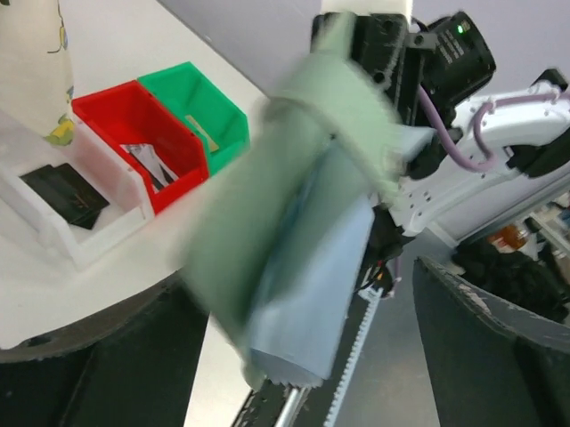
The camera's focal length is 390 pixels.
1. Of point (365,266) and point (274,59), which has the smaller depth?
Pretty sure it's point (365,266).
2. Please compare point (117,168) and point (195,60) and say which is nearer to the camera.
Closer: point (117,168)
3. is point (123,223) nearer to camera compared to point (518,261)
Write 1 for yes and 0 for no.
1
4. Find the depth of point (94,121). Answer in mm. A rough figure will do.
Depth: 589 millimeters.
